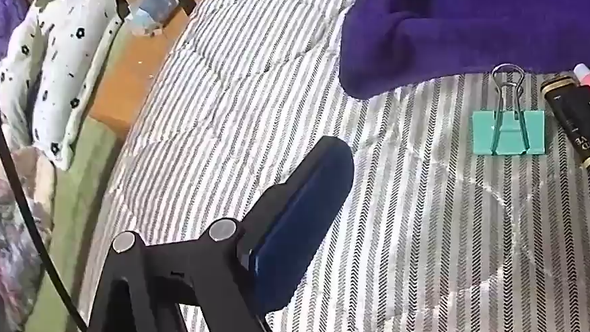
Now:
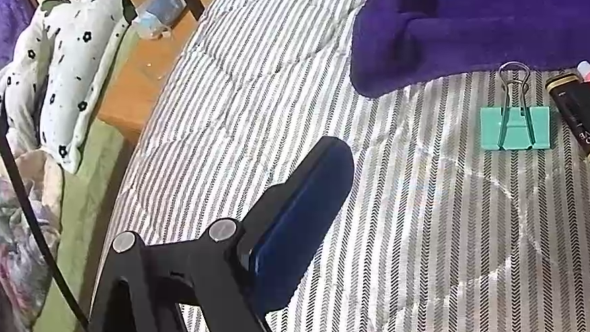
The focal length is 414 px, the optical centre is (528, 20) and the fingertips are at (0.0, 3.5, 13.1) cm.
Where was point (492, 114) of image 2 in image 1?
[484, 118]
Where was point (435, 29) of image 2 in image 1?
[427, 29]
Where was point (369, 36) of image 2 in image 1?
[358, 35]
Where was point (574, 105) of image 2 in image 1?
[569, 109]
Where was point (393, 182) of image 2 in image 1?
[382, 187]
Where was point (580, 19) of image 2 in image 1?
[576, 21]
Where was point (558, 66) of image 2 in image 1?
[554, 68]
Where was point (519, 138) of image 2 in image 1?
[512, 143]
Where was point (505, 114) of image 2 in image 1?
[498, 118]
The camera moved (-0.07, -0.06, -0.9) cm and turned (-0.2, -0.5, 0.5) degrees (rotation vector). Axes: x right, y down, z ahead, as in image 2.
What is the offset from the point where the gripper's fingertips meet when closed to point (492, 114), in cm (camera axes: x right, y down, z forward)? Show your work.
Same point in image 1: (484, 118)
Lens distortion: small
Corrected for the turn = (484, 118) rotated by (0.2, 0.5, -0.5) degrees = (489, 117)
Parallax in x = 489 − 492 = -3 px, too small to triangulate
Depth by eye ≈ 24.2 cm
Right of the camera = (x − centre x) × depth ÷ focal length = (492 − 528) × 24.2 ÷ 414 = -2.1 cm
Down from the camera = (y − centre y) × depth ÷ focal length = (114 − 20) × 24.2 ÷ 414 = 5.5 cm
Offset = (right, down, depth) − fingertips = (-2.1, 5.5, 24.2) − (0.0, 3.5, 13.1) = (-2.1, 2.0, 11.1) cm
Between the fingers? no
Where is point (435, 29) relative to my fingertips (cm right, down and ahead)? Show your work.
Same point in image 1: (427, 29)
Lens distortion: small
Corrected for the turn = (427, 29) rotated by (0.2, 0.5, -0.5) degrees = (431, 28)
Parallax in x = 431 − 435 = -4 px, too small to triangulate
Depth by eye ≈ 26.6 cm
Right of the camera = (x − centre x) × depth ÷ focal length = (435 − 528) × 26.6 ÷ 414 = -6.0 cm
Down from the camera = (y − centre y) × depth ÷ focal length = (29 − 20) × 26.6 ÷ 414 = 0.6 cm
Offset = (right, down, depth) − fingertips = (-6.0, 0.6, 26.6) − (0.0, 3.5, 13.1) = (-6.0, -2.9, 13.5) cm
Between the fingers? no
